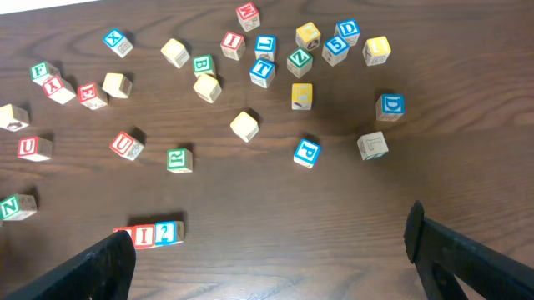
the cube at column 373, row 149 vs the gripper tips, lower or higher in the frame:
Higher.
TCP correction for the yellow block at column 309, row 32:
Right: 69 mm; up: 61 mm.
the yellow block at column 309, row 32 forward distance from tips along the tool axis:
403 mm.
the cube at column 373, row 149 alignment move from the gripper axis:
Right: 150 mm; down: 86 mm.
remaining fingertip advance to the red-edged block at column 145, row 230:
219 mm.
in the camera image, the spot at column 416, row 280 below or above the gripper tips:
Below.
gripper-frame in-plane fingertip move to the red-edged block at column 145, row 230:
Left: 166 mm; down: 187 mm.
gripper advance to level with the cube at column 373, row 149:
271 mm.
